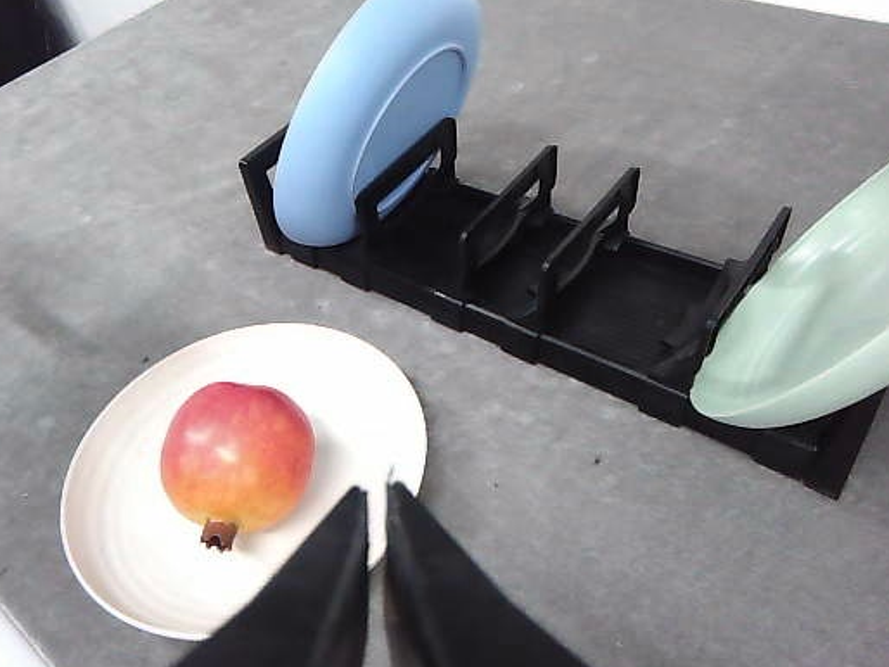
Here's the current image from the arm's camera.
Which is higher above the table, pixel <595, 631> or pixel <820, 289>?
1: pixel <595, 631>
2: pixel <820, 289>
2
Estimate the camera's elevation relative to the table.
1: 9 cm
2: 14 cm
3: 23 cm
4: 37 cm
4
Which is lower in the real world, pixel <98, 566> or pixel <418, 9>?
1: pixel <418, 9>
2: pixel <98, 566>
2
